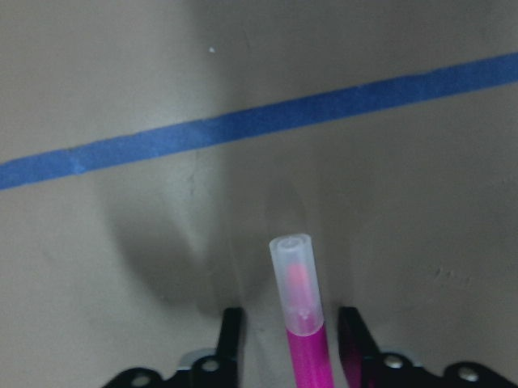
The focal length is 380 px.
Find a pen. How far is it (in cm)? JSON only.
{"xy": [292, 250], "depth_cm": 13.6}
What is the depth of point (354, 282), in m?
0.147
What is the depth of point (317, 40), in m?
0.124
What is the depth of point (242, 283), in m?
0.146
